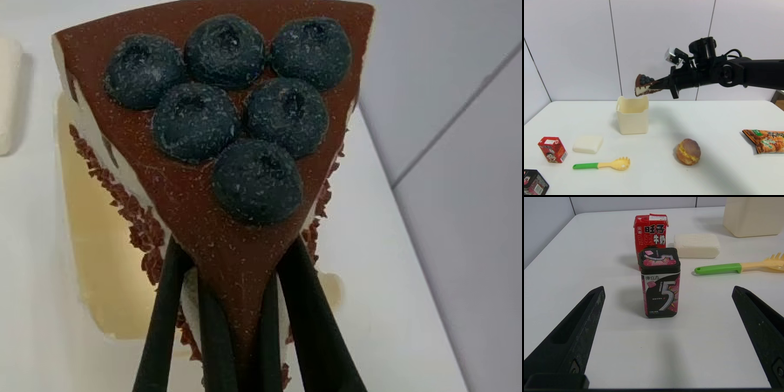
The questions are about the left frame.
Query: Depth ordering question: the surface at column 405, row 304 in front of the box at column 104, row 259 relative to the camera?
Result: No.
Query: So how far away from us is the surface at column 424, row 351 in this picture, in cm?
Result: Around 37.1 cm.
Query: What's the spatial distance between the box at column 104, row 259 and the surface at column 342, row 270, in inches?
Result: Around 6.2 in.
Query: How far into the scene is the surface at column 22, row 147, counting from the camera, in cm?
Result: Around 35.0 cm.
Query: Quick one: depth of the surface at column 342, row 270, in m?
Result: Around 0.384 m.
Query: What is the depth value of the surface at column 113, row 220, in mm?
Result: Around 334 mm.
